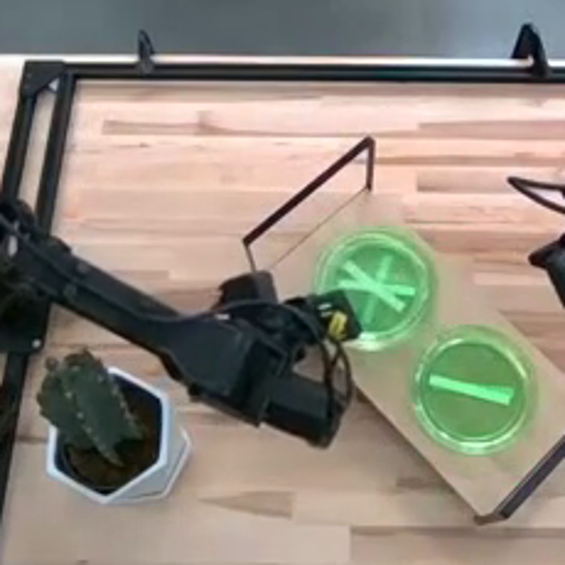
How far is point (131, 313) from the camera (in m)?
0.68
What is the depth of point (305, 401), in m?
0.73
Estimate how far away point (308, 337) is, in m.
0.86
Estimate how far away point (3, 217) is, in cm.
69.3
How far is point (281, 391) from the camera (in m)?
0.74
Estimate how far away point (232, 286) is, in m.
0.84
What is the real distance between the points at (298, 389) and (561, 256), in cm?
28.0
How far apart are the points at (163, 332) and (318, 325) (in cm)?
19.5
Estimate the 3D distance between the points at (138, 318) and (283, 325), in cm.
19.8
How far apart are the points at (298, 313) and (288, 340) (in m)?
0.04
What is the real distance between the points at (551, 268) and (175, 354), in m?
0.36
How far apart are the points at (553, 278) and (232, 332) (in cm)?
31.0
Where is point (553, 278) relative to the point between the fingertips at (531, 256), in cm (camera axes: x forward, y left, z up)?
-12.3, 0.9, -1.2
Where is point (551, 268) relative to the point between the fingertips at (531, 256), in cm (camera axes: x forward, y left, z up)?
-12.6, 1.2, -0.2
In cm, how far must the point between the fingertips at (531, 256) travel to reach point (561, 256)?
12.9
